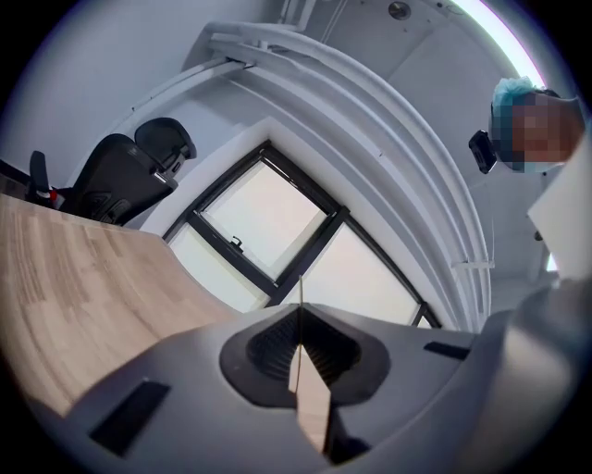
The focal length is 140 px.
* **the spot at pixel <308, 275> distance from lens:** 108 cm
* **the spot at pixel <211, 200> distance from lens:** 90 cm
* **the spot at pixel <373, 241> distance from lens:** 121 cm
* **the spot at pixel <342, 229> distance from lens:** 121 cm
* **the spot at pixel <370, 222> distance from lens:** 107 cm
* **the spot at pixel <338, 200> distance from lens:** 114 cm
